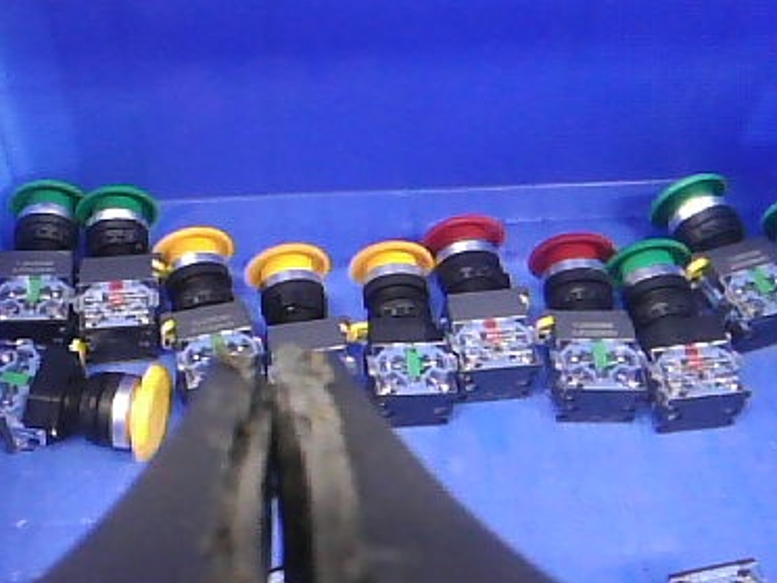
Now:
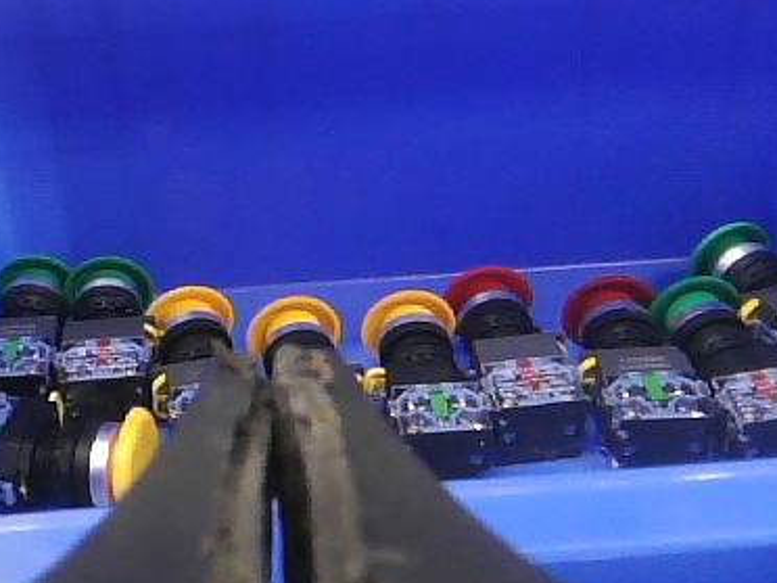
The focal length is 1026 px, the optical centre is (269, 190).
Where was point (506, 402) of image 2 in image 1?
[470, 363]
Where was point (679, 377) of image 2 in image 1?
[623, 345]
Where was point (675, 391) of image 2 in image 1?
[617, 359]
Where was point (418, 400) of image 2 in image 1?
[395, 358]
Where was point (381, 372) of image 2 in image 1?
[364, 327]
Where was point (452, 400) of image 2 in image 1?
[424, 359]
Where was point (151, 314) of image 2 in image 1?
[158, 251]
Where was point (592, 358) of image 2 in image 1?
[550, 317]
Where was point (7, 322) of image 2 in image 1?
[27, 257]
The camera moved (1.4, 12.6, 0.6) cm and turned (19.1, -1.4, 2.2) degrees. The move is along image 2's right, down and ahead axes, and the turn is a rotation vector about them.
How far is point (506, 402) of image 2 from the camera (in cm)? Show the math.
In image 1: (470, 363)
Lens distortion: small
With the camera's turn undone = (470, 363) rotated by (-19.1, 1.4, -2.2) degrees = (537, 743)
Parallax in y = 743 - 402 = 341 px
Pixels from centre = 743 - 190 = 553 px
Depth = (focal length * move down - pixels from centre * move ahead) / parallax = (1026 * 12.6 - 553 * 0.6) / 341 = (12927.6 - 331.8) / 341 = 12595.8 / 341 = 36.9 cm
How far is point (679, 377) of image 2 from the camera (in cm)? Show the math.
In image 1: (623, 345)
Lens distortion: small
With the camera's turn undone = (623, 345) rotated by (-19.1, 1.4, -2.2) degrees = (708, 715)
Parallax in y = 715 - 377 = 338 px
Pixels from centre = 715 - 190 = 525 px
Depth = (focal length * move down - pixels from centre * move ahead) / parallax = (1026 * 12.6 - 525 * 0.6) / 338 = (12927.6 - 315) / 338 = 12612.6 / 338 = 37.3 cm
